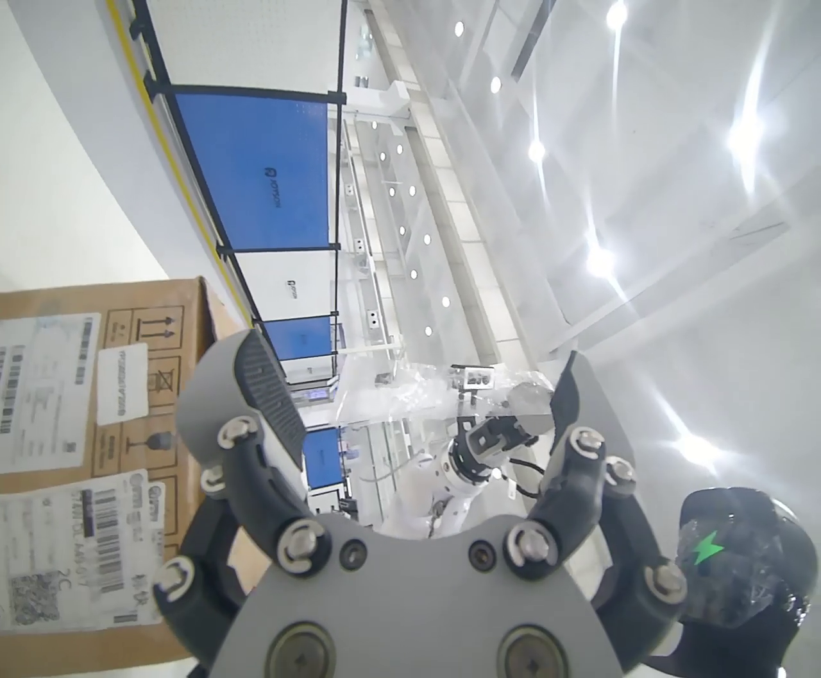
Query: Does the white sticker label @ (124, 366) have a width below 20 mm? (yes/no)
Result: No
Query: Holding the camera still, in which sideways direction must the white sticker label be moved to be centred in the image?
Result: Right
